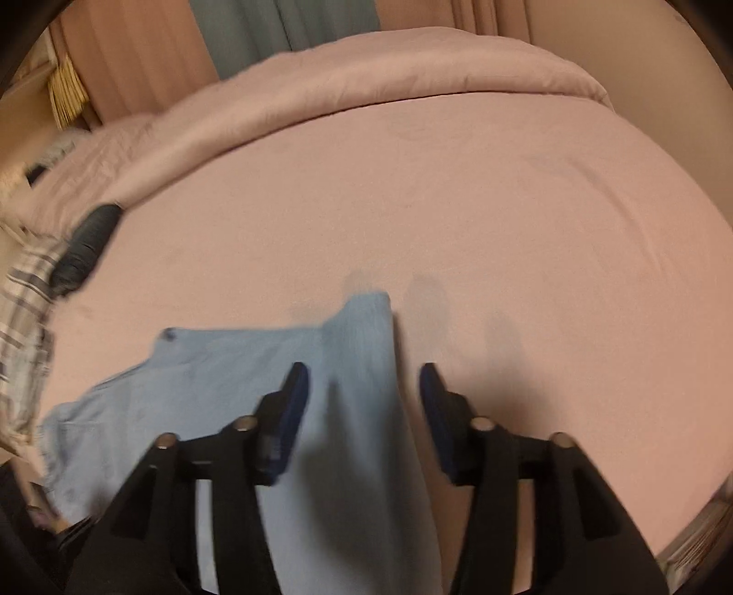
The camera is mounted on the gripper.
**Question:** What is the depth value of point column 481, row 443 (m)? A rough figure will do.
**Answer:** 0.07 m

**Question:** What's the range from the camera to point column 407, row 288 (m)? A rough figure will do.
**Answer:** 0.18 m

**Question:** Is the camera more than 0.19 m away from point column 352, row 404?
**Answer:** nope

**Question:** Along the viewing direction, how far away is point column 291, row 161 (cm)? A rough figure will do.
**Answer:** 33 cm

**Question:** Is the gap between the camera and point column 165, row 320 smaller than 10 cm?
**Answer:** nope

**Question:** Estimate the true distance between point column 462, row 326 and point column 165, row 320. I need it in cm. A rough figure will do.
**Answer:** 27 cm

